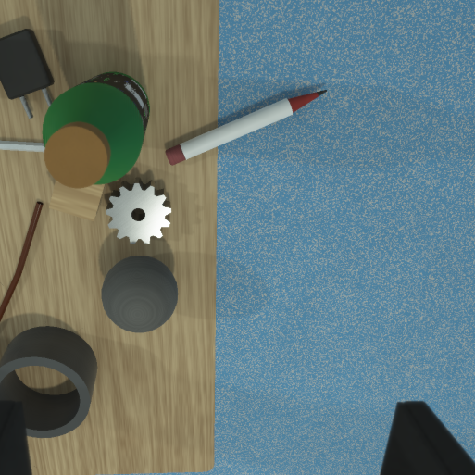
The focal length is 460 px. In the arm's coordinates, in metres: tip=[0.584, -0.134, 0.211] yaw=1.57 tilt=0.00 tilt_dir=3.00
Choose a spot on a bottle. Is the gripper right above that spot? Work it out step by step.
Bottle: at (102, 118)
Going straight down, the gripper lands at: (179, 155)
Gap right in the picture ≈ -0.044 m
Gap up in the picture ≈ 0.050 m
Picture right, in the arm's axes = (cos(yaw), sin(yaw)) = (cos(1.57), sin(1.57)) = (0.001, 1.000)
Picture up, in the arm's axes = (-sin(yaw), cos(yaw)) = (-1.000, 0.001)
Move = gap right · picture right + gap up · picture up = -0.044 · (0.001, 1.000) + 0.050 · (-1.000, 0.001) = (-0.050, -0.044) m
Goal = tip + move = (0.584, -0.134) + (-0.050, -0.044) = (0.534, -0.178) m
Distance to move = √((-0.050)² + (-0.044)²) = 0.067 m
Lined up (within 0.02 m)? 0.067 ≥ 0.02, so no
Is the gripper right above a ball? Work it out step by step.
Ball: at (139, 293)
Going straight down, the gripper lands at: (179, 155)
Gap right in the picture ≈ -0.033 m
Gap up in the picture ≈ -0.101 m
Picture right, in the arm's axes = (cos(yaw), sin(yaw)) = (cos(1.57), sin(1.57)) = (0.001, 1.000)
Picture up, in the arm's axes = (-sin(yaw), cos(yaw)) = (-1.000, 0.001)
Move = gap right · picture right + gap up · picture up = -0.033 · (0.001, 1.000) + (-0.101) · (-1.000, 0.001) = (0.101, -0.033) m
Goal = tip + move = (0.584, -0.134) + (0.101, -0.033) = (0.685, -0.167) m
Distance to move = √(0.101² + (-0.033)²) = 0.106 m
Lined up (within 0.02 m)? 0.106 ≥ 0.02, so no
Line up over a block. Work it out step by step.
Block: at (78, 200)
Going straight down, the gripper lands at: (179, 155)
Gap right in the picture ≈ -0.081 m
Gap up in the picture ≈ -0.031 m
Picture right, in the arm's axes = (cos(yaw), sin(yaw)) = (cos(1.57), sin(1.57)) = (0.001, 1.000)
Picture up, in the arm's axes = (-sin(yaw), cos(yaw)) = (-1.000, 0.001)
Move = gap right · picture right + gap up · picture up = -0.081 · (0.001, 1.000) + (-0.031) · (-1.000, 0.001) = (0.031, -0.081) m
Goal = tip + move = (0.584, -0.134) + (0.031, -0.081) = (0.615, -0.215) m
Distance to move = √(0.031² + (-0.081)²) = 0.087 m
Lined up already (within 0.02 m)? 0.087 ≥ 0.02, so no
